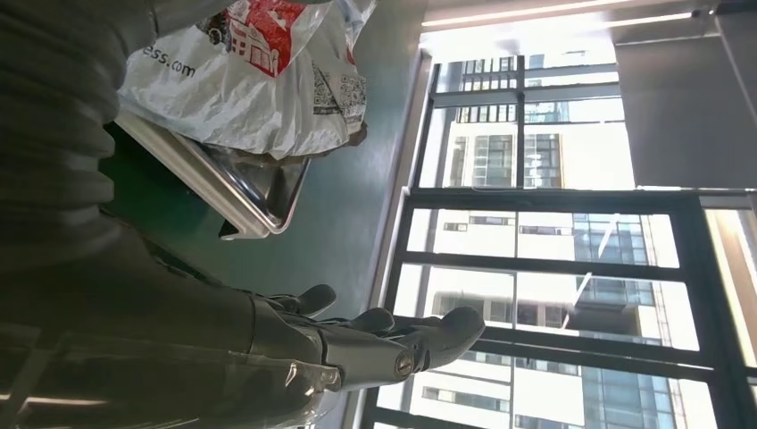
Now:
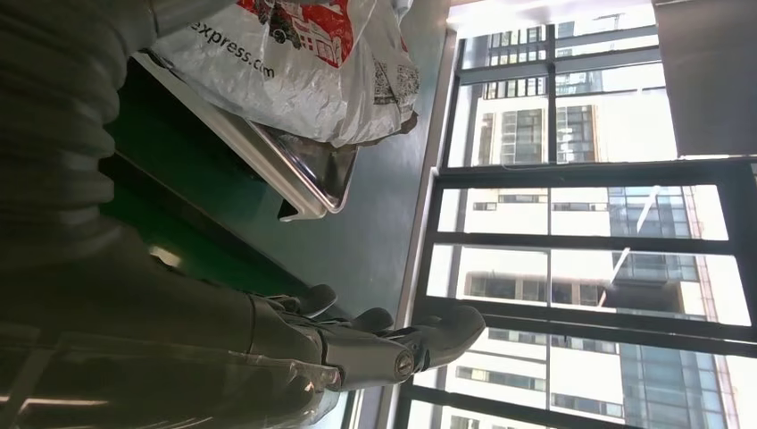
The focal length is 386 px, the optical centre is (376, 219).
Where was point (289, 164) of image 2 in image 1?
[224, 181]
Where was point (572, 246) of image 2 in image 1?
[538, 269]
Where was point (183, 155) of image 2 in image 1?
[113, 167]
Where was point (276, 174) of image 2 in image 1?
[212, 192]
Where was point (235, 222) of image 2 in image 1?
[171, 238]
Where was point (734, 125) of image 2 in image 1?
[685, 160]
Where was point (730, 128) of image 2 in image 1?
[682, 162]
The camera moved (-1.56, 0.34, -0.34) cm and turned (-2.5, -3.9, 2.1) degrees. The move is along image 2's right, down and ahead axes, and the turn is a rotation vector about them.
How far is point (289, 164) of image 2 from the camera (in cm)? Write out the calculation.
Match in image 1: (224, 181)
Lens distortion: small
Without the rotation = (224, 181) rotated by (2.5, 3.9, -2.1) degrees = (251, 170)
Parallax in x = 251 - 289 = -38 px
Pixels from centre = 251 - 376 = -125 px
Depth = (focal length × move right - pixels from centre × move ahead) / parallax = (386 × (-1.56) - (-125) × (-0.34)) / (-38) = (-602.16 - 42.5) / (-38) = -644.66 / (-38) = 17.0 cm
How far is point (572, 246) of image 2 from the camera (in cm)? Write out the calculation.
Match in image 1: (538, 269)
Lens distortion: small
Without the rotation = (538, 269) rotated by (2.5, 3.9, -2.1) degrees = (571, 247)
Parallax in x = 571 - 572 = -1 px, too small to triangulate
Depth by eye ≈ 236.9 cm
